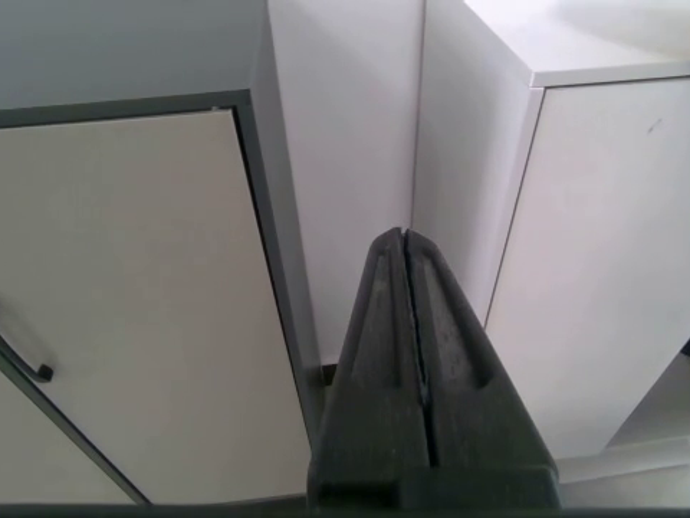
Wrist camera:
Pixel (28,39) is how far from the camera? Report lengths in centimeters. about 38 centimeters
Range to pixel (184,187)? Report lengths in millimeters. about 335 millimeters
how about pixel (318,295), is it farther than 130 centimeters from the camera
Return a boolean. false
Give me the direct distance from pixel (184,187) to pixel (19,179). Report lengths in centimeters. about 10 centimeters
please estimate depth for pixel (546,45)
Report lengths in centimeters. about 33 centimeters
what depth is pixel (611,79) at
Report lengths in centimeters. about 31 centimeters
